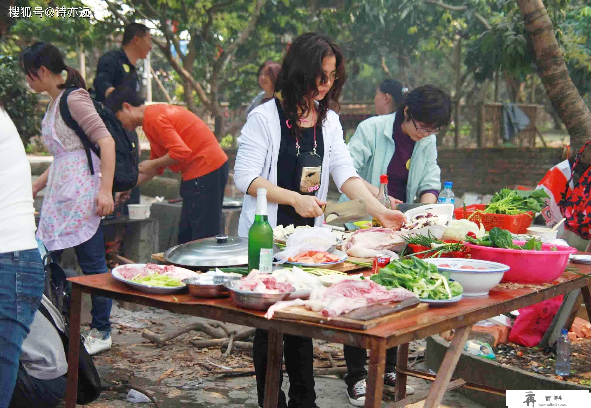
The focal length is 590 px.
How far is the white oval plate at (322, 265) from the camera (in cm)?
279.3
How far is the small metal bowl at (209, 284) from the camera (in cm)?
225.4
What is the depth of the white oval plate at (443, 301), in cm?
216.6
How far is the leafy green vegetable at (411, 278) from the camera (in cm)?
226.6
